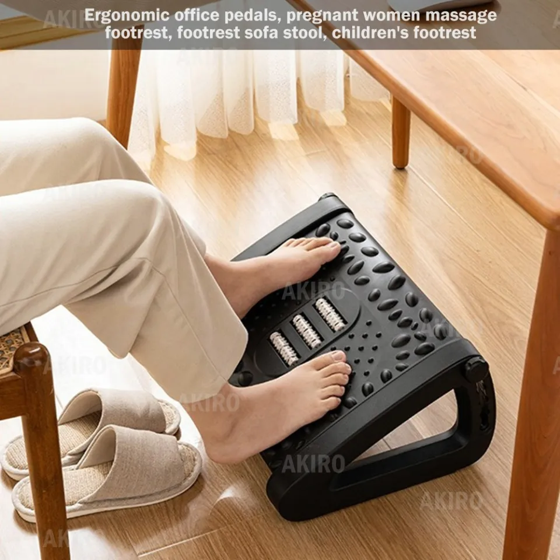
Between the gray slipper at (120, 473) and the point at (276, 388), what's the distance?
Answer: Approx. 0.8 ft.
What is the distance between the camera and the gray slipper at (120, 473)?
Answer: Approx. 7.4 ft.
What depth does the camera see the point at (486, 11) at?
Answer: Approx. 7.0 ft.
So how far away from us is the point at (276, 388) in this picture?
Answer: Approx. 7.5 ft.
